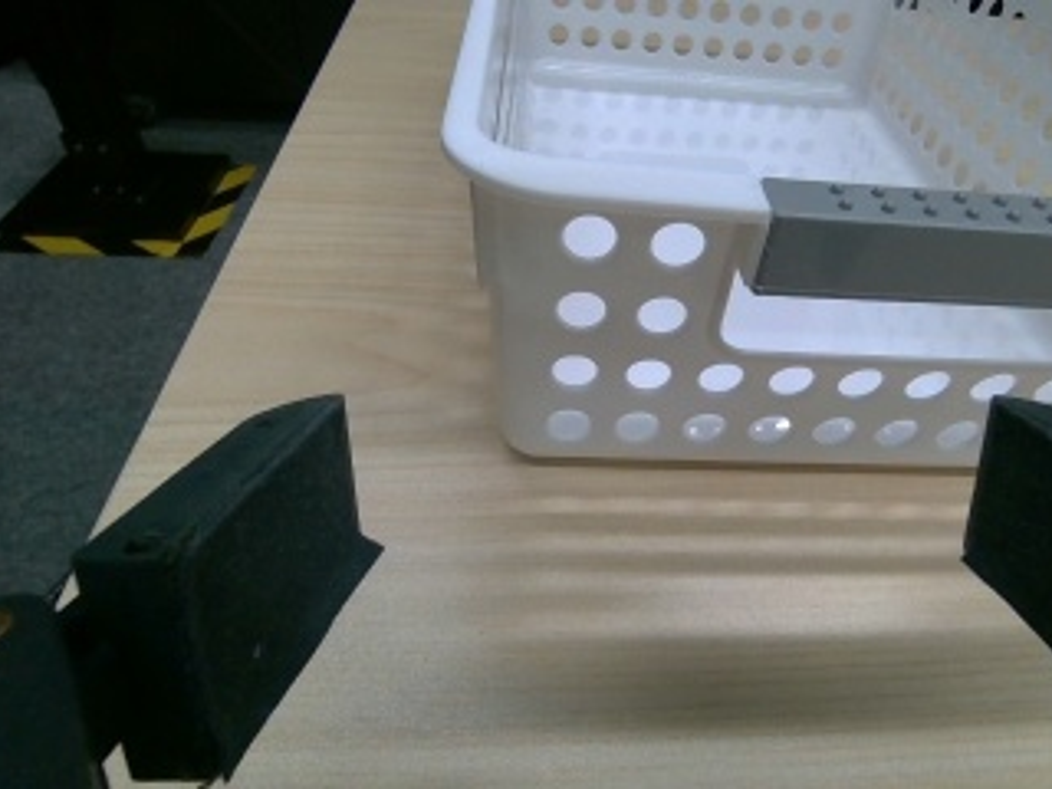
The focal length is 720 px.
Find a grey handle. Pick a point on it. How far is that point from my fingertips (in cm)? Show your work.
Where the fingertips would meet: at (661, 442), depth ~ 11.4 cm
Grey handle: at (866, 241), depth ~ 10.1 cm
Ahead = object depth - fingertip depth = 10.1 - 11.4 = -1.3 cm
Right of the fingertips ~ 2.8 cm
Down from the fingertips ~ -2.9 cm
Distance = sqrt(ahead**2 + right**2 + down**2) = sqrt((-1.3)**2 + 2.8**2 + (-2.9)**2) = 4.2 cm
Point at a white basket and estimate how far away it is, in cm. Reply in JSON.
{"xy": [632, 106], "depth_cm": 30.3}
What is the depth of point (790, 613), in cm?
13.8
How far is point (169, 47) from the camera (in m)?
1.468
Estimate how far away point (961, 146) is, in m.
0.251
